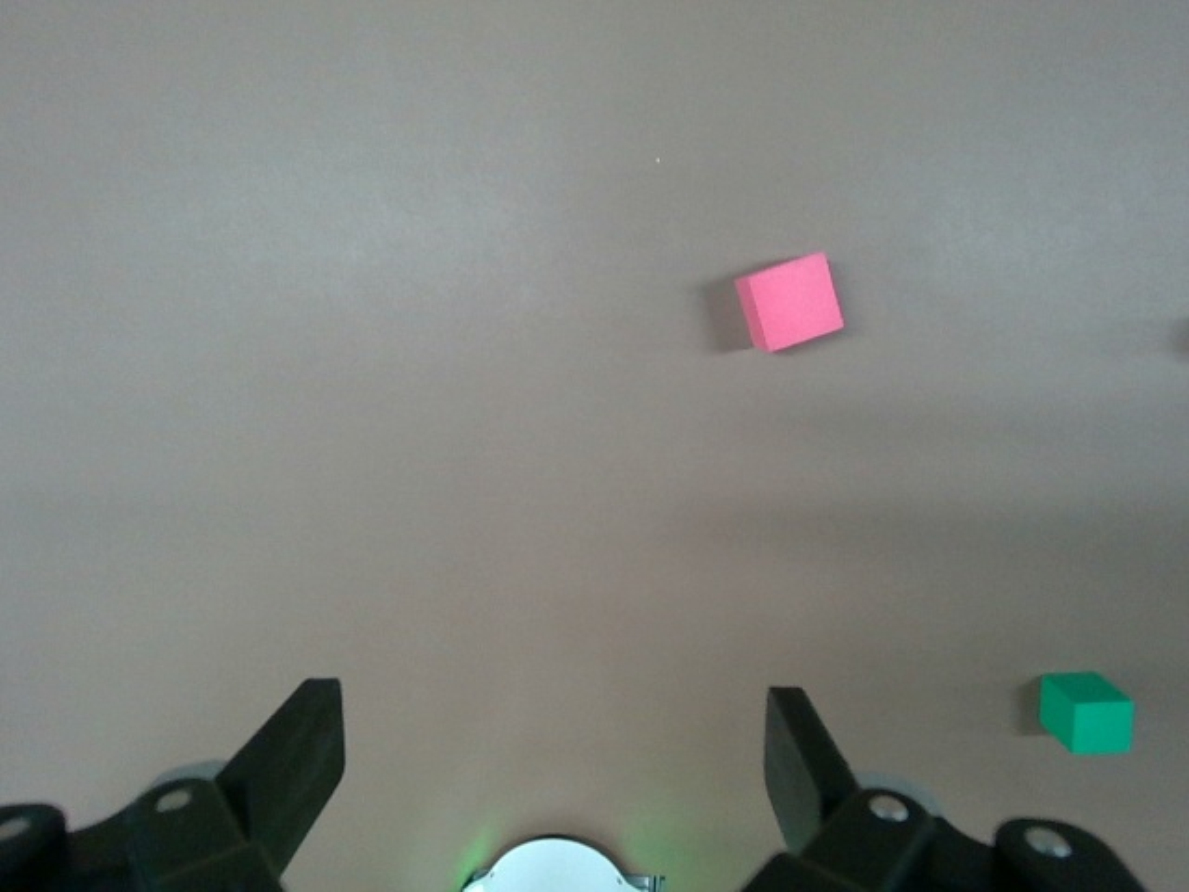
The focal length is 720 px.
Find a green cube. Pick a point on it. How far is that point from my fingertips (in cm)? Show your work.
Where the fingertips would meet: at (555, 726), depth ≈ 16.4 cm
Green cube: at (1087, 714), depth ≈ 61.4 cm
Ahead = object depth - fingertip depth = 61.4 - 16.4 = 45.0 cm
Right of the fingertips ≈ 42.9 cm
Down from the fingertips ≈ 16.2 cm
Distance = sqrt(ahead^2 + right^2 + down^2) = sqrt(45.0^2 + 42.9^2 + 16.2^2) = 64.2 cm
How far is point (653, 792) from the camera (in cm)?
69.6
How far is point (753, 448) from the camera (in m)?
0.624
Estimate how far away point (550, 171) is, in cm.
58.2
